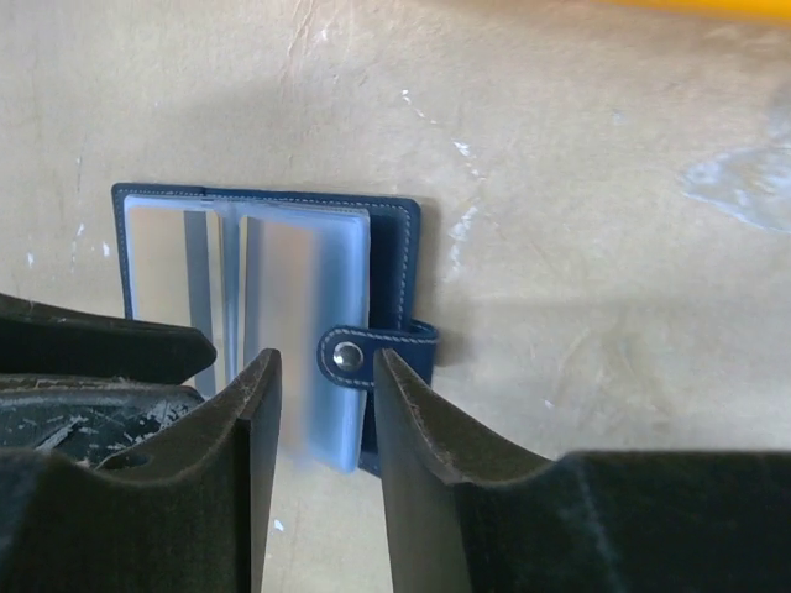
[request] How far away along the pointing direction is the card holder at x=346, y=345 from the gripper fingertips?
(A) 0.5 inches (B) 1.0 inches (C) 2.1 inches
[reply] B
